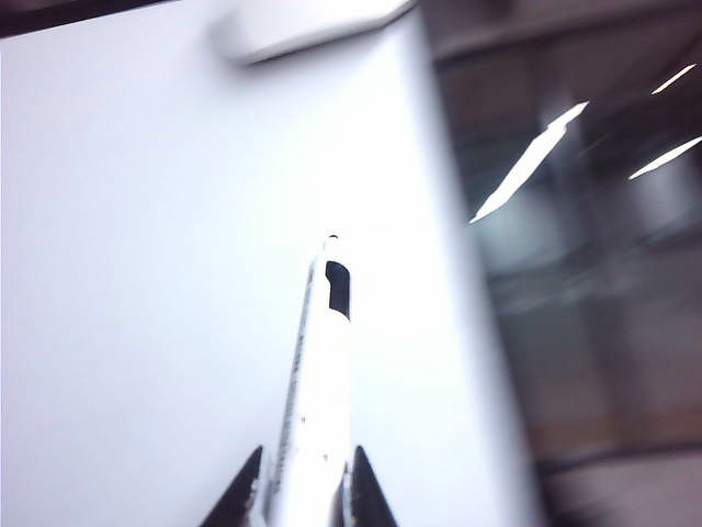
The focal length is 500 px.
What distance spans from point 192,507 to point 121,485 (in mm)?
59

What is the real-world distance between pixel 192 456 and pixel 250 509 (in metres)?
0.343

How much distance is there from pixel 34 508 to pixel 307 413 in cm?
40.9

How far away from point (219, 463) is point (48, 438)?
140 mm

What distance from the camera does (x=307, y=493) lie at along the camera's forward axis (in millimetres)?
88

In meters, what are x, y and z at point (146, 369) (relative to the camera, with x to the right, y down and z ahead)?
(-0.171, 0.087, 0.406)

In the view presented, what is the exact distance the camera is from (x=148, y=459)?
15.24 inches

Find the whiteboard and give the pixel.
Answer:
(133,220)

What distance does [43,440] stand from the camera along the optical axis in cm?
39.5

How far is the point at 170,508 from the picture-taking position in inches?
15.11

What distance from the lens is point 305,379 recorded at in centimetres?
11.6

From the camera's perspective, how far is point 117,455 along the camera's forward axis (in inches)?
15.34

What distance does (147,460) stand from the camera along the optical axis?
1.270 ft

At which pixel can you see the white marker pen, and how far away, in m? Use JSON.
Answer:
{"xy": [319, 363], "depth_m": 0.119}

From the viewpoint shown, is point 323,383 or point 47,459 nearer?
point 323,383

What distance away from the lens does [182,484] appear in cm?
38.4

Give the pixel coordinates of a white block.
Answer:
(308, 26)

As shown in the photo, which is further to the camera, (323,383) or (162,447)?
(162,447)

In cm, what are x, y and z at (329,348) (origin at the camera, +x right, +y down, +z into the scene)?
(-0.7, 2.2, 12.5)
